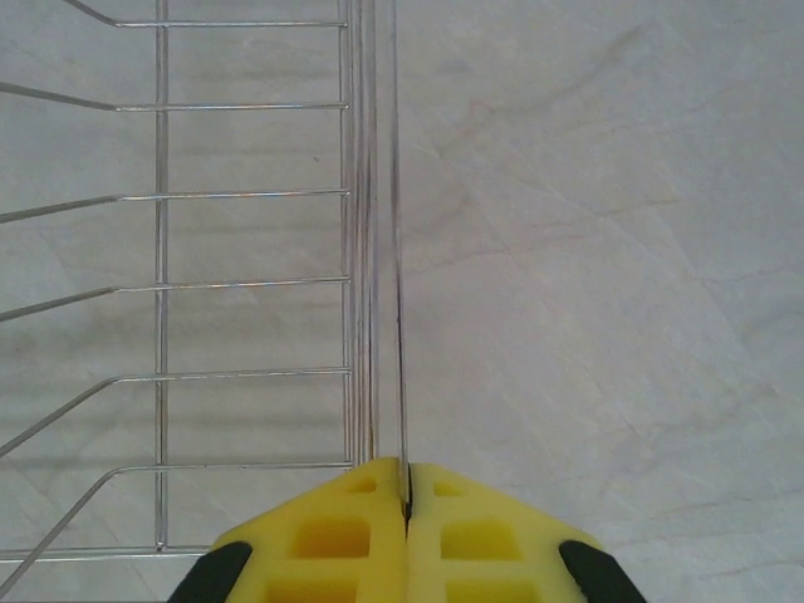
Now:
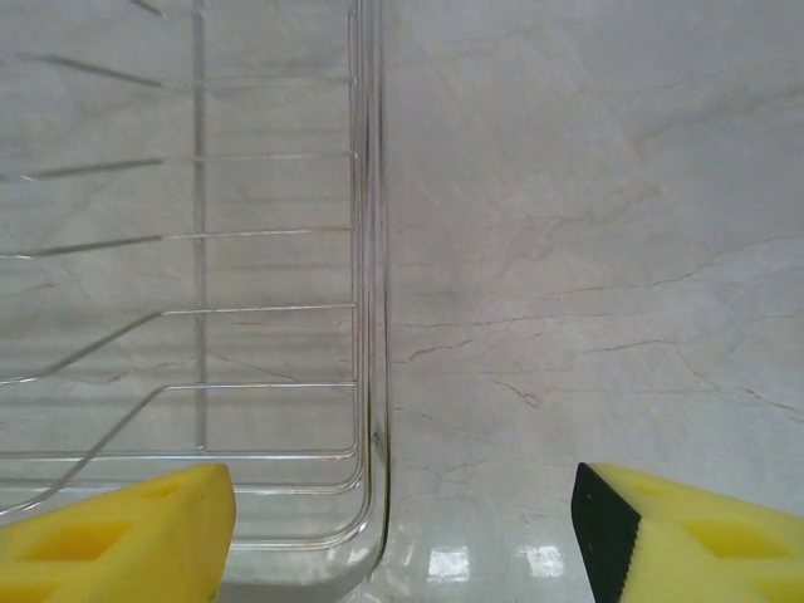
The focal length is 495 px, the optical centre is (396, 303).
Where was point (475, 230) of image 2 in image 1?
[570, 442]
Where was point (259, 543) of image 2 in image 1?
out of view
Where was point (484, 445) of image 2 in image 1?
out of view
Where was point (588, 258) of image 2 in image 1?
[698, 468]
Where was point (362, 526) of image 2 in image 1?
out of view
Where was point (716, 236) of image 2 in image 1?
out of view
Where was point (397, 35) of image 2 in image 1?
[470, 219]
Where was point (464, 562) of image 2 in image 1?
out of view
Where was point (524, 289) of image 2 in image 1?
[629, 507]
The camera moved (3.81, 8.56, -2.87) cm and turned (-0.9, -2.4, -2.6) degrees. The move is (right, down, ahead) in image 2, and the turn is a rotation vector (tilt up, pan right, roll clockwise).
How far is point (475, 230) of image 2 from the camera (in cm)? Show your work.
Same point in image 1: (570, 442)
Lens distortion: small
Without the rotation = (570, 442) rotated by (0.9, 2.4, 2.6) degrees = (586, 444)
Parallax in y = 444 - 230 = 214 px
Pixels from centre = 444 - 303 = 141 px
Depth = (focal length * move down - pixels from centre * move ahead) / parallax = (495 * 8.56 - 141 * (-2.87)) / 214 = (4237.2 - (-404.67)) / 214 = 4641.87 / 214 = 21.7 cm
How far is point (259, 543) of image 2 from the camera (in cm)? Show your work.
Same point in image 1: out of view, so can't triangulate
Estimated depth: about 21.8 cm
